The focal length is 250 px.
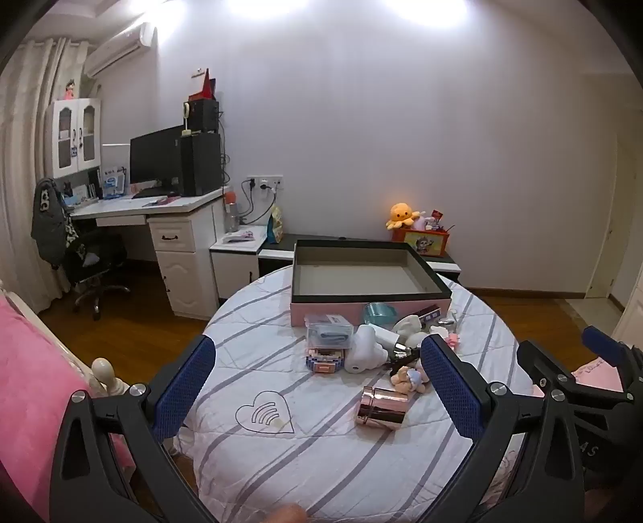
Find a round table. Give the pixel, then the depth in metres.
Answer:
(322, 463), 0.192 metres

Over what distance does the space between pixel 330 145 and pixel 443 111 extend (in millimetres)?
791

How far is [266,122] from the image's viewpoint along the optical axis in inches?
53.65

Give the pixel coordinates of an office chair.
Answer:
[89, 257]

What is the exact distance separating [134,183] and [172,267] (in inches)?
32.94

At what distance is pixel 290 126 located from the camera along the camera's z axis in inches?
53.72

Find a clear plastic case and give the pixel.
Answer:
[328,332]

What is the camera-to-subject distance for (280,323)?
15.61 inches

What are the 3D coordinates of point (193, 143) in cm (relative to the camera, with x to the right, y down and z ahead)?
(-66.8, -66.3, 112.4)

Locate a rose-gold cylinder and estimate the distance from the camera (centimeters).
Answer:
[382, 406], 22.5 centimeters

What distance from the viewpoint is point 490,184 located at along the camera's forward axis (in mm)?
1367

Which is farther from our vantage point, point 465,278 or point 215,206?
point 465,278

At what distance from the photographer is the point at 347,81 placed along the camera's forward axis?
47.49 inches

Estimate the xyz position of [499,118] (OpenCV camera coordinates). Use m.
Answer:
(1.288, -1.025, 1.144)

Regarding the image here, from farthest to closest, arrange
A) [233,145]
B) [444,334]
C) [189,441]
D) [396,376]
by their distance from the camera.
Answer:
[233,145] → [444,334] → [396,376] → [189,441]

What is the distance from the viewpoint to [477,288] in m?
1.717

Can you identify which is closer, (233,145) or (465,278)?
(233,145)

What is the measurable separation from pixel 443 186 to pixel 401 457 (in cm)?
162.0

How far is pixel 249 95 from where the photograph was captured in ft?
4.202

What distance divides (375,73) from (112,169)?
223.0cm

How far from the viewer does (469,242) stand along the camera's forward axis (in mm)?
1570

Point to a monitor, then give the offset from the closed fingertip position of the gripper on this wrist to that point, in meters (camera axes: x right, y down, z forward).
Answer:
[155,157], offset (-1.104, -0.775, 1.201)
